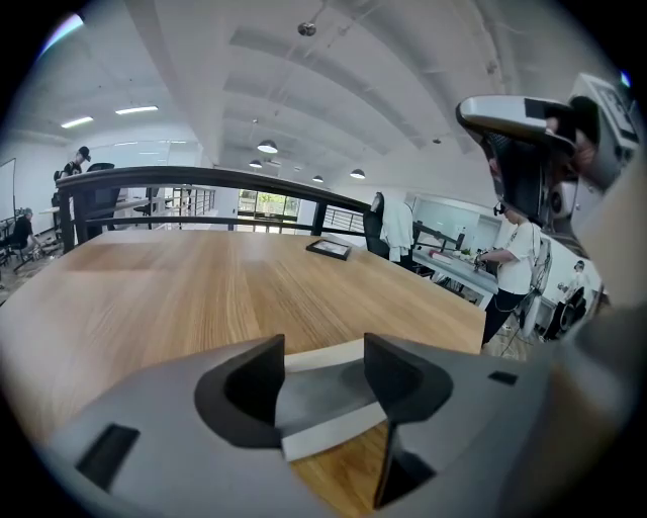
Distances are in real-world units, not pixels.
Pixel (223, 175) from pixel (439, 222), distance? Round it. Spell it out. Six hundred seventy-four centimetres
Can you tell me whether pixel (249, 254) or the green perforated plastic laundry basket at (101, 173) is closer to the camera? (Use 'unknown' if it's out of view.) unknown
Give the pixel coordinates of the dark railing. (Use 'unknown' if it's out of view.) (202, 182)
